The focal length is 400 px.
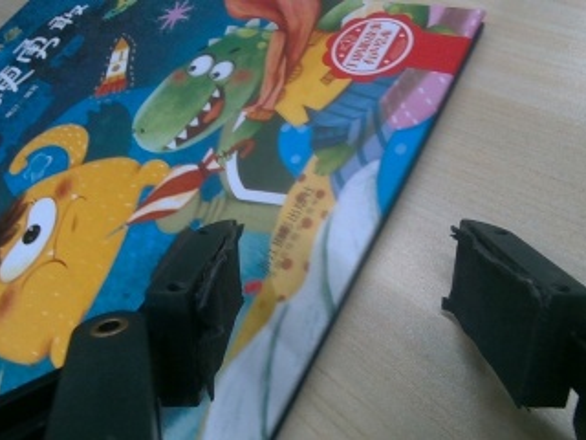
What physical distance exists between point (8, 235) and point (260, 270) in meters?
0.12

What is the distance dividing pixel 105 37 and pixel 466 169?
0.661ft

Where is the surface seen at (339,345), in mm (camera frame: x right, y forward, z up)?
(13, 111, -35)

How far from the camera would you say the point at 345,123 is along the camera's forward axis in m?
0.14

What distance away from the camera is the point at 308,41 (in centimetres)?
16.9

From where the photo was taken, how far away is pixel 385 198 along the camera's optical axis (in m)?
0.12

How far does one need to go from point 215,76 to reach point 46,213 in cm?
9.0

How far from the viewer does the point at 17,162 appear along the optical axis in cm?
18.7

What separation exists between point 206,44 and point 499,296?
0.564 ft

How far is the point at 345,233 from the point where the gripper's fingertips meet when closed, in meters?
0.01

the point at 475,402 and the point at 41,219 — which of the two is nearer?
the point at 475,402

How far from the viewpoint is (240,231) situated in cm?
11.8

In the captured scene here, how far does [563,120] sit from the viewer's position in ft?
0.40

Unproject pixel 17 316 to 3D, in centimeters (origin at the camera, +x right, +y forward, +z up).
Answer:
(-9.2, 13.6, -3.2)

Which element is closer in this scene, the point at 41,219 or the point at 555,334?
the point at 555,334

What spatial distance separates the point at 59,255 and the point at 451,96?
150 millimetres

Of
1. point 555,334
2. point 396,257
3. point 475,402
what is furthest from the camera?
point 396,257

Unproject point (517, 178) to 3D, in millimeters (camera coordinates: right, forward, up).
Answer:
(68, 117, 12)

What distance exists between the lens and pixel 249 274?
0.12m

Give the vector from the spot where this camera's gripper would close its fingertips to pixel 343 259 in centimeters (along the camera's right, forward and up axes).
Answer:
(0.1, 0.7, -0.5)

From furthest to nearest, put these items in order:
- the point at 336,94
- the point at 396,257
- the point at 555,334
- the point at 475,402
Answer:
1. the point at 336,94
2. the point at 396,257
3. the point at 475,402
4. the point at 555,334

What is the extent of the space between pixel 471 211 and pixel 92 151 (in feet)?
0.51

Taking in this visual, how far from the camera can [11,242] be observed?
0.16 metres

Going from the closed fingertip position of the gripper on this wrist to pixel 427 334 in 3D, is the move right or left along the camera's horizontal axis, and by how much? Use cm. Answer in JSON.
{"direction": "right", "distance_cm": 2.2}

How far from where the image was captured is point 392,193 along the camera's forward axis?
0.408 feet

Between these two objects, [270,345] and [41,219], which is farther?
[41,219]

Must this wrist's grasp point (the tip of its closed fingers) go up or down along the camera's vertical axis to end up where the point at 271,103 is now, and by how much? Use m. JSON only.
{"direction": "up", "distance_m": 0.053}
